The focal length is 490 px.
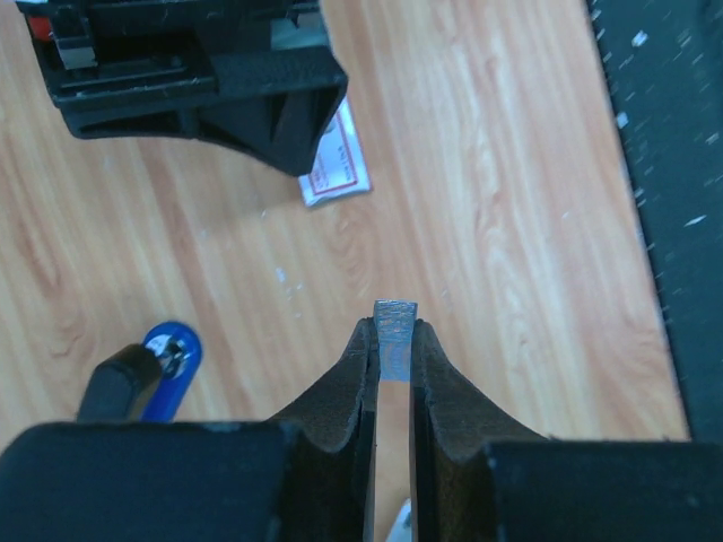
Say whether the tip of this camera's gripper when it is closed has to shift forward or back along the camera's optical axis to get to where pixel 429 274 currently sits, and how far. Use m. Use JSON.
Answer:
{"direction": "forward", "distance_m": 0.142}

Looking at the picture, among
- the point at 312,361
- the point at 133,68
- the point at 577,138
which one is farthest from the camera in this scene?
the point at 312,361

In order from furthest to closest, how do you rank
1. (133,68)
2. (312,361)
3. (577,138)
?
(312,361) > (577,138) > (133,68)

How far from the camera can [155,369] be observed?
0.901ft

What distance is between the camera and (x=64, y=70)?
15.9cm

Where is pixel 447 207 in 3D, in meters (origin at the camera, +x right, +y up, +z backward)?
(0.051, 0.038, -0.285)

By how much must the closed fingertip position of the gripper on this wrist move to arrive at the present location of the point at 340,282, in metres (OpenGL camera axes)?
(-0.023, 0.012, -0.151)

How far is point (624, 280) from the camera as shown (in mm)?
274

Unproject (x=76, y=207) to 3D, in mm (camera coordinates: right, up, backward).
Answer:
(-178, 40, -319)

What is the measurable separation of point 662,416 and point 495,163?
18.3cm

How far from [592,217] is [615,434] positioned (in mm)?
133

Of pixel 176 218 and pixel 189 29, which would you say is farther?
pixel 176 218

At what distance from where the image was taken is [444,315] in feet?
0.959

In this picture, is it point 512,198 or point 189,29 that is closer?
point 189,29

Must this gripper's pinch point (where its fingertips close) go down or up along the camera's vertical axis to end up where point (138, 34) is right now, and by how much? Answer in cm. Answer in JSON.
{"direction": "up", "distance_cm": 9.6}

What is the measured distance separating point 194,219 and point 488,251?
18.0 cm

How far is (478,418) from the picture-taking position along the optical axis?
7.7 cm

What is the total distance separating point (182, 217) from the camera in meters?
0.310

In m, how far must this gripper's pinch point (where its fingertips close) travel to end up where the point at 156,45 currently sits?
0.128

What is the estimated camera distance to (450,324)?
293mm

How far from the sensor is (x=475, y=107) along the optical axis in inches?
10.89

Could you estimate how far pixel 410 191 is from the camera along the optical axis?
0.943 ft

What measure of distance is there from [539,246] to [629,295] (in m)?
0.061

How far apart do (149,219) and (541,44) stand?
0.255 metres

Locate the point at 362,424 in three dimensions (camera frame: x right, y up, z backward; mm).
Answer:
(0, -24, -77)

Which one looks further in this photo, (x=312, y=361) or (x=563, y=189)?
(x=312, y=361)

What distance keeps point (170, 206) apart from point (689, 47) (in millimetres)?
313
